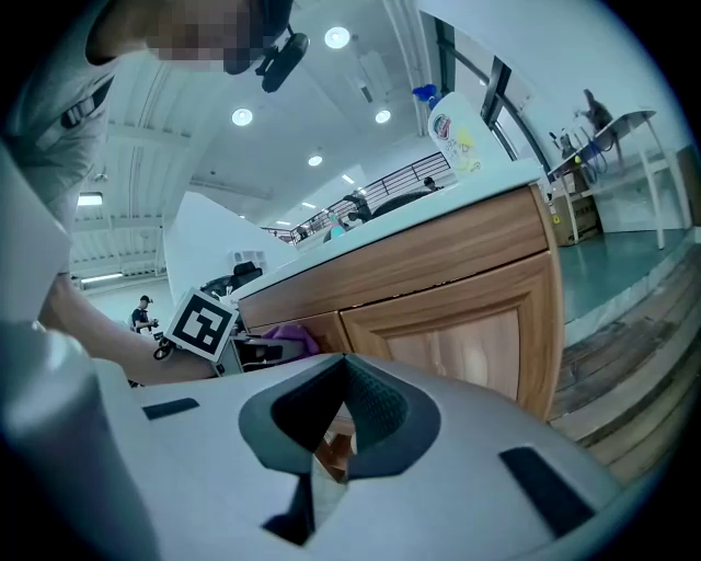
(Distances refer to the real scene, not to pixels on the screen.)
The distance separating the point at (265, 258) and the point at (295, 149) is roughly 3.47 m.
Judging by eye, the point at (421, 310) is 0.18 m from the camera.
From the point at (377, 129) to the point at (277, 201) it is 4.45 m.
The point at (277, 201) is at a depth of 5.82 m.
